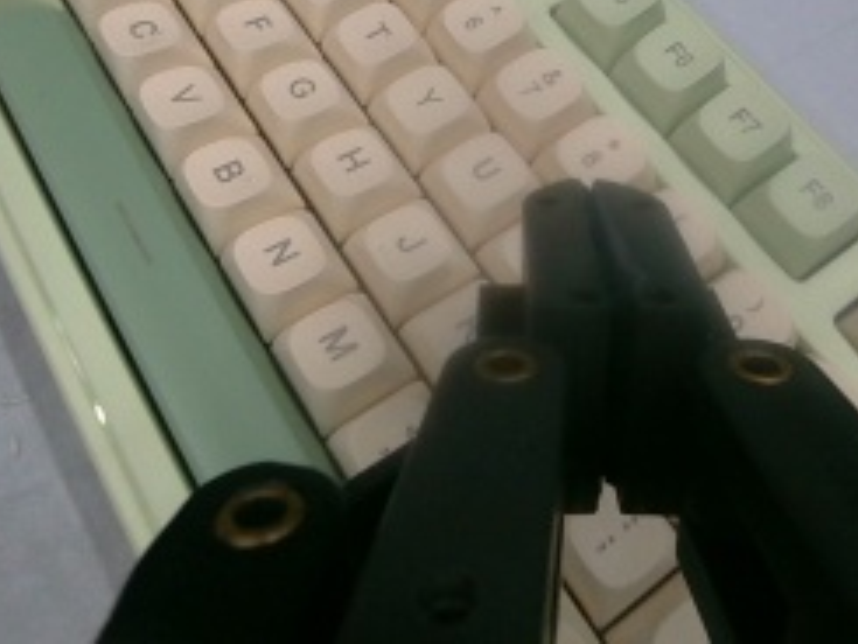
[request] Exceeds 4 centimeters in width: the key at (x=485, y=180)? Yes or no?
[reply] No
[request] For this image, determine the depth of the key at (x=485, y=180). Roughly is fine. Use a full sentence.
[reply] The estimated depth of the key at (x=485, y=180) from the camera is 14 centimeters.
